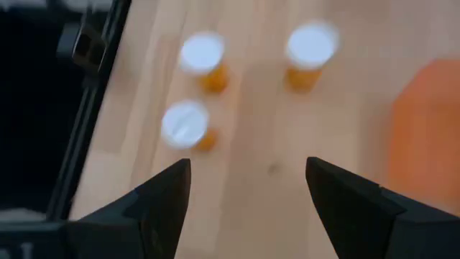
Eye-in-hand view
If the bottle at column 312, row 47 were shoved straight away from the white cap at column 185, row 118, which way would it slide in the camera's view, right or left?
Answer:
right
If I want a cropped picture showing the bottle at column 312, row 47 without the white cap at column 185, row 118, should I cut from the right or left side?
Answer:
left
A graduated filter darkens the photo progressively toward its top edge. Which of the white cap at column 185, row 118 or the bottle at column 312, row 47 gets darkened more?
Answer:
the bottle
